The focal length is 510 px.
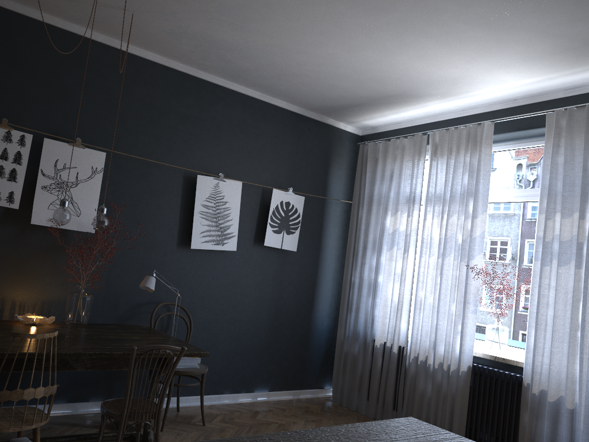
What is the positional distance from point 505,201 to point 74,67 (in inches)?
149

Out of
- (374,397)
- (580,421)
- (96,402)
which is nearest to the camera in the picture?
(580,421)

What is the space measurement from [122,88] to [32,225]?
1324mm

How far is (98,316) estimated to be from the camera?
4.12 meters

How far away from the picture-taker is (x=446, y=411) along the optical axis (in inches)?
166

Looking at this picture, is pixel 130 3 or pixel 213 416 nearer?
pixel 130 3

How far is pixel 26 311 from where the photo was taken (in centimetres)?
381

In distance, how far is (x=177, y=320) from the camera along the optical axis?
4.54m

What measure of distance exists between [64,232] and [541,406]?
379 cm

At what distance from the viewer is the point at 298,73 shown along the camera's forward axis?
173 inches

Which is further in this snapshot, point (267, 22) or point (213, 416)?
point (213, 416)

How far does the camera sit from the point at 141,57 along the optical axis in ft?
14.1

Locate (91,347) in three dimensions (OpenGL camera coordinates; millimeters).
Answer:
(-1204, -701, -3029)

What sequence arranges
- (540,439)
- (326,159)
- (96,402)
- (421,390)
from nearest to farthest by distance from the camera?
(540,439) < (96,402) < (421,390) < (326,159)

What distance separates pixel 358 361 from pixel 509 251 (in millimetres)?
1809

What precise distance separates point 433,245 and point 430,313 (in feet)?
1.99

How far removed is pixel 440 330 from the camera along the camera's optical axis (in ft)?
14.4

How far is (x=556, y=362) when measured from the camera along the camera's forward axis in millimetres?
3600

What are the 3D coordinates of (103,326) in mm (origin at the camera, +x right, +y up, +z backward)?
(-1457, -738, -3886)

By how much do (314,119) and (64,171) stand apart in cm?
263

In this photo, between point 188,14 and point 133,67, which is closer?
point 188,14

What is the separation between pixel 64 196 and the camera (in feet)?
12.7

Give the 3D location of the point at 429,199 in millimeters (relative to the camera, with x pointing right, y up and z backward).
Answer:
(1240, 268, -4690)
